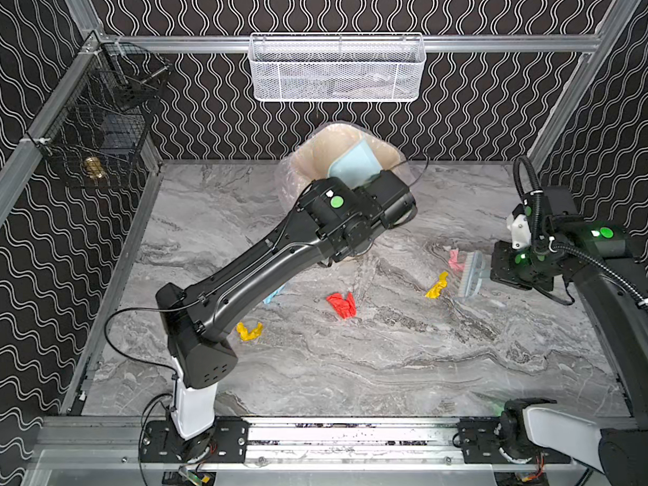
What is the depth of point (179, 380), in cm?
54.9
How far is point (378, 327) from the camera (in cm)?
90.4
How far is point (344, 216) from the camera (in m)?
0.462
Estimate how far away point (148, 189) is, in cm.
123.3
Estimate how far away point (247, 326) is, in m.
0.902
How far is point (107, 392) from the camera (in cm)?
82.2
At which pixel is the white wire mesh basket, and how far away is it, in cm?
(327, 68), 104.4 cm
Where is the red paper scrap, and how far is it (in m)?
(345, 306), 0.911 m
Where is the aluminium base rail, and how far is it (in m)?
(63, 443), 0.771 m
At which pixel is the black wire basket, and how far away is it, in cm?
(97, 128), 94.1 cm
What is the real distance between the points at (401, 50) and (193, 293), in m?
0.754
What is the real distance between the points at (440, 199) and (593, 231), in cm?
64.2
